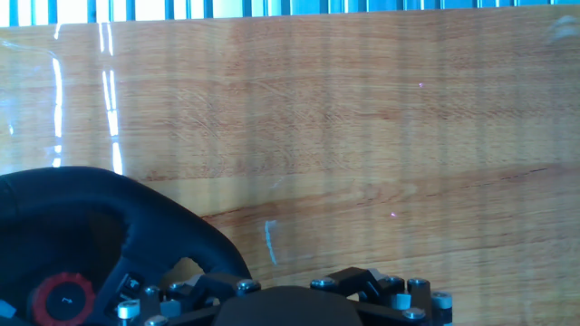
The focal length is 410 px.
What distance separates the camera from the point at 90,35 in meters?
0.421

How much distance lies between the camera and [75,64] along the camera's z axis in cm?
42.1

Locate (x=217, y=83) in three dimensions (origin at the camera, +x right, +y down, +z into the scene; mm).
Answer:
(-77, -78, 424)

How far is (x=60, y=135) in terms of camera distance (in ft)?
1.380

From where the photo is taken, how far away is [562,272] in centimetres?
43.1

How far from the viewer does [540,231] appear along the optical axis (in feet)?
1.414

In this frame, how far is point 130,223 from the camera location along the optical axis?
0.294 metres

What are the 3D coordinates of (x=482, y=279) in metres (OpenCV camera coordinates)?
(0.198, 0.125, 0.429)

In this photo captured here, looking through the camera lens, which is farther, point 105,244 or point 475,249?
point 475,249

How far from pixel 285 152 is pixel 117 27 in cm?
21.5

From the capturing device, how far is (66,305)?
25.6cm

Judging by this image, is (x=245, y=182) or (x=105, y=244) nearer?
(x=105, y=244)

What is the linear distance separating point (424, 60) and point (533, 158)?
15.3 centimetres

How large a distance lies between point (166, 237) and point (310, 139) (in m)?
0.182

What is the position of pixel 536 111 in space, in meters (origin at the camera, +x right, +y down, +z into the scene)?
(0.256, -0.050, 0.431)

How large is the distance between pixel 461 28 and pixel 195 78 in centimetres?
28.2

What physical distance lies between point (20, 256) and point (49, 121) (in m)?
0.212

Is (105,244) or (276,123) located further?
(276,123)

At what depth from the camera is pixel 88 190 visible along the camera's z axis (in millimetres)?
273

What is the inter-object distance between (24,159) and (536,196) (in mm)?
532

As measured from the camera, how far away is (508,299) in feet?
1.410
